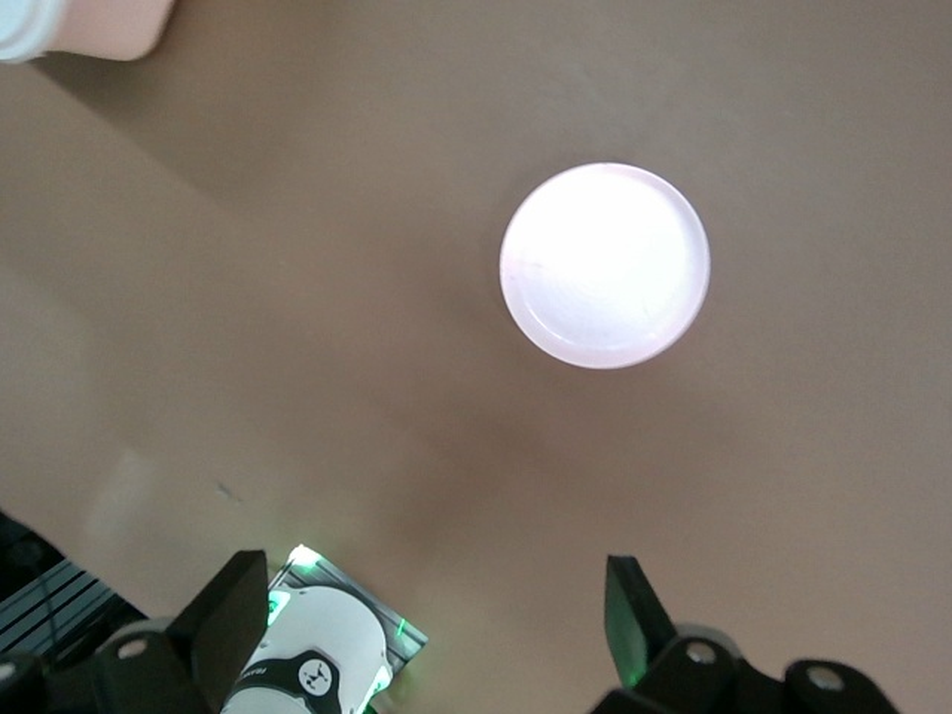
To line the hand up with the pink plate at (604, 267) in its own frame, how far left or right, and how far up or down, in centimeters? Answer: Right 13.0 cm; up 10.2 cm.
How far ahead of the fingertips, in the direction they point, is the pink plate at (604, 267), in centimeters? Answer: Approx. 38.3 cm.
